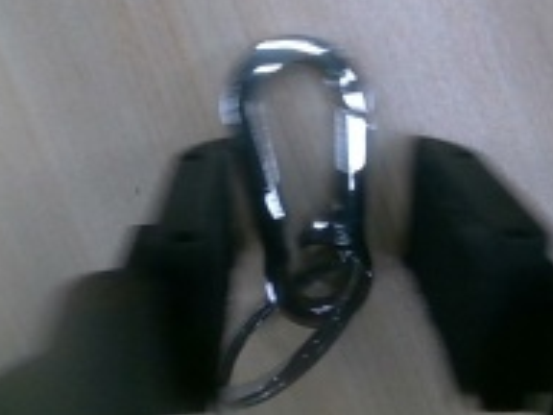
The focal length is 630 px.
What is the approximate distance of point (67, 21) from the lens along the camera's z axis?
10.5cm

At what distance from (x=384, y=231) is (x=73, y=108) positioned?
0.059 meters

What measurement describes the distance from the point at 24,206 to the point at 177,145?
30 millimetres

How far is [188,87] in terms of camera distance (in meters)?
0.108

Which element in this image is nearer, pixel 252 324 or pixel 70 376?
pixel 70 376

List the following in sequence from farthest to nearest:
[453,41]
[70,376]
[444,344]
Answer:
[453,41]
[444,344]
[70,376]

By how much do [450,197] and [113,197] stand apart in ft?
0.198

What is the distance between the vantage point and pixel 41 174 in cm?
11.0

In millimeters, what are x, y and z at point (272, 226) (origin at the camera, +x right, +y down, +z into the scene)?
(-1, 3, 110)

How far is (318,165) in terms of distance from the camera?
0.110 metres

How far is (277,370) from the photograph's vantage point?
117 millimetres

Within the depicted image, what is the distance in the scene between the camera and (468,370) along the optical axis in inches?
3.04

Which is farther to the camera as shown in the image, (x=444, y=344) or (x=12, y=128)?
(x=12, y=128)

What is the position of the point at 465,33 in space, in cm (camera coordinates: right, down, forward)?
(3.2, -3.0, 10.5)

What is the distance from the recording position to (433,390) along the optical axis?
118 millimetres

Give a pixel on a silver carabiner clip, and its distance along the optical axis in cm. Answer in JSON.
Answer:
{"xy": [300, 136], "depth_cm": 10.9}

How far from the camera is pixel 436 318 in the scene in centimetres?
8.6

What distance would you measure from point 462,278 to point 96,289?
0.042m
